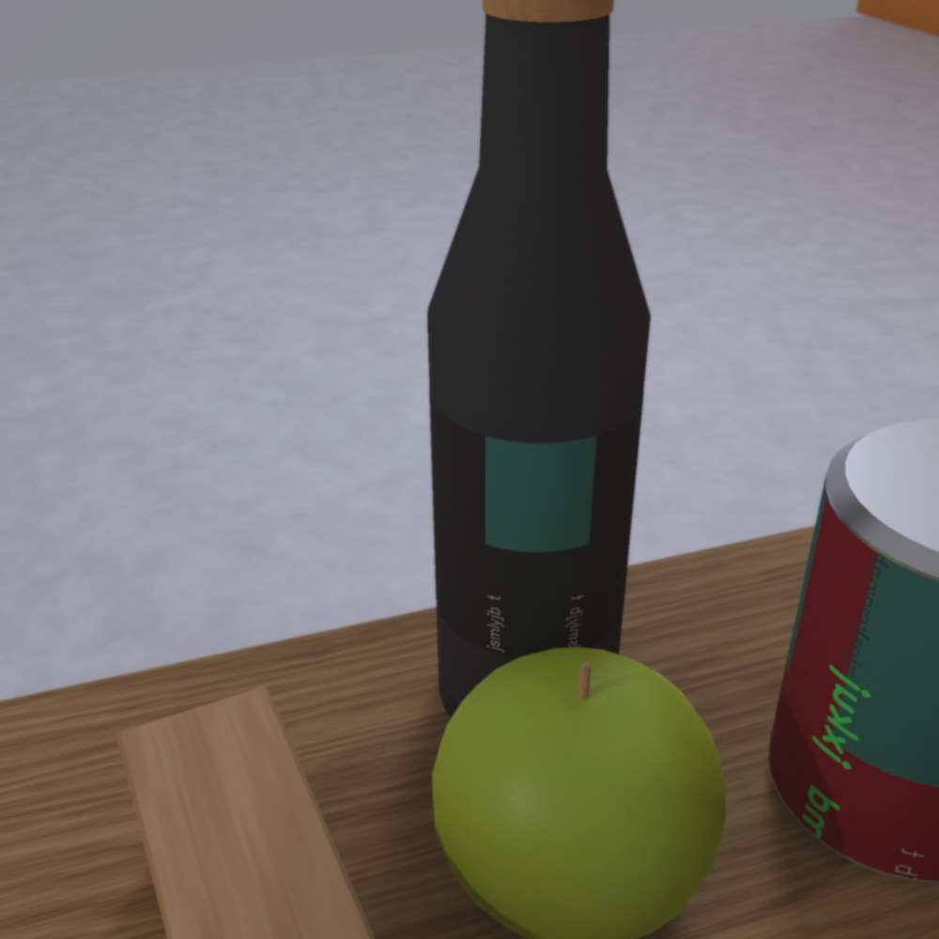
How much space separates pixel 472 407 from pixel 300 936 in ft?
0.43

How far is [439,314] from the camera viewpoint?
10.89 inches

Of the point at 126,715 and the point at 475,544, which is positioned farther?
the point at 126,715

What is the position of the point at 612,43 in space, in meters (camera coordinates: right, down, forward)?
(0.596, -1.773, 4.458)

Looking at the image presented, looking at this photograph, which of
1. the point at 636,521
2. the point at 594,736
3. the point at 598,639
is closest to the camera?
the point at 594,736

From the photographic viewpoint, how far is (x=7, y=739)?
1.131 feet

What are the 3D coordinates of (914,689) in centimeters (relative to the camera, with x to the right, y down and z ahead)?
(10.8, 5.4, 26.1)

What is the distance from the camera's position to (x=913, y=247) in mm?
2568

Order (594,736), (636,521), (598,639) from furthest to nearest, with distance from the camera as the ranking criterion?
(636,521), (598,639), (594,736)

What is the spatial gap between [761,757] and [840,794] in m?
0.05

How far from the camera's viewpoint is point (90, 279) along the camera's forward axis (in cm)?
244.4

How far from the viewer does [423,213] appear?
2786 millimetres

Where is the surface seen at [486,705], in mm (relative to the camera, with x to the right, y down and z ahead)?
(4, 59, 269)

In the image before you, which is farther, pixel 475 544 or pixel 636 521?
pixel 636 521

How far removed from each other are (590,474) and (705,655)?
12.2cm

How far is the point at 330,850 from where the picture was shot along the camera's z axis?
24.5 centimetres

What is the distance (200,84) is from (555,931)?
4.12 meters

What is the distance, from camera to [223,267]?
98.34 inches

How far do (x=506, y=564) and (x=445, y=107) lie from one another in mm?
3578

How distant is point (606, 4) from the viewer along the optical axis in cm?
23.8

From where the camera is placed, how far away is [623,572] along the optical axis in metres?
0.32

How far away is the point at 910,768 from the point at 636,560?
1.30 meters
